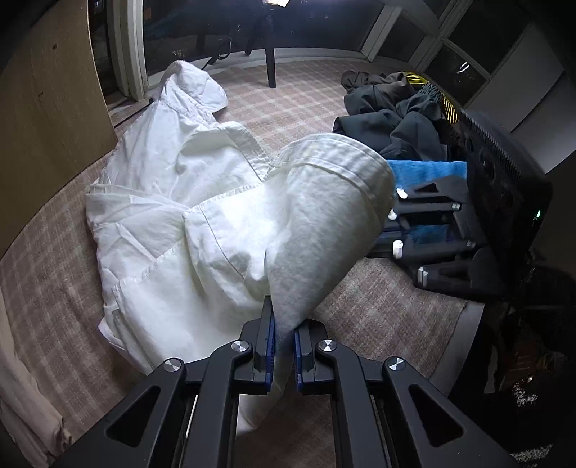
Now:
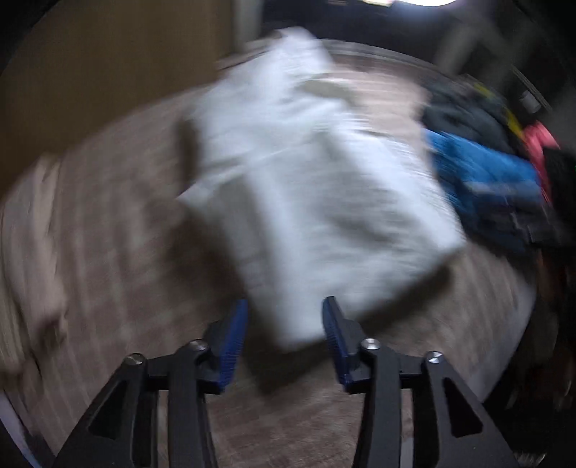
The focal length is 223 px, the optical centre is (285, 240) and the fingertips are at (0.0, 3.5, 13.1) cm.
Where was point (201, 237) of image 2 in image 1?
[127, 360]
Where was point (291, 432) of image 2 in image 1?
out of view
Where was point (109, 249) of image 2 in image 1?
[71, 369]
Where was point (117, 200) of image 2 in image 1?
[59, 318]
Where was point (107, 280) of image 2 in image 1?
[81, 395]
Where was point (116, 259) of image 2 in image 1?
[80, 378]
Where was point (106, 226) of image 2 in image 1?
[59, 348]
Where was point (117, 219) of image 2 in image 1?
[65, 341]
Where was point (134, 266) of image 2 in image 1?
[96, 383]
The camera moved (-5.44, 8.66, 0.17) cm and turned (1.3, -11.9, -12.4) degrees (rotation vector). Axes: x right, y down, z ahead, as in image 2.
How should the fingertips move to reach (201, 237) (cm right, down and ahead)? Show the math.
In image 1: (127, 360)
Lens distortion: too large to triangulate
Depth by eye ≈ 22.3 cm
Right of the camera ≈ -8.8 cm
Down from the camera ≈ -0.3 cm
Offset = (right, down, depth) - fingertips = (-8.8, -0.3, 22.3) - (0.0, 3.5, 13.1) = (-8.8, -3.8, 9.2) cm
Would the fingertips close on that exact spot? no
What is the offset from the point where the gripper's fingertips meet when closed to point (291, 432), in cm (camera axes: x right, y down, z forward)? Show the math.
In image 1: out of view, so can't triangulate
Depth by eye ≈ 16.0 cm
Right of the camera ≈ 0.7 cm
Down from the camera ≈ 19.0 cm
Offset = (right, down, depth) - fingertips = (0.7, 19.0, 16.0) - (0.0, 3.5, 13.1) = (0.7, 15.5, 2.9) cm
Would the fingertips close on that exact spot? no
